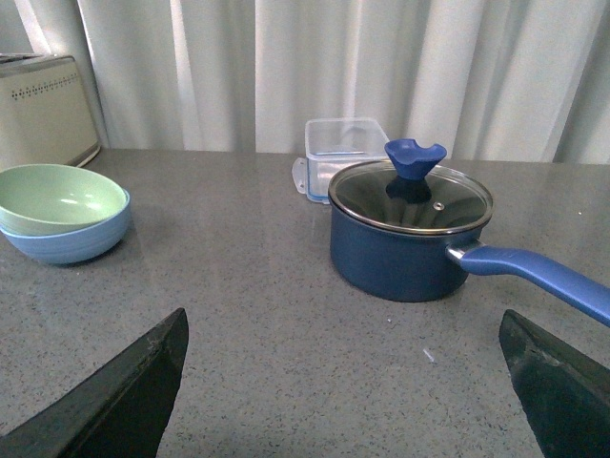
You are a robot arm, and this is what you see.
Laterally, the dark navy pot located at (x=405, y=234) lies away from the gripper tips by eighty-one millimetres to the right.
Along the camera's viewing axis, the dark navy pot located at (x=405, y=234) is three hundred forty-one millimetres out.
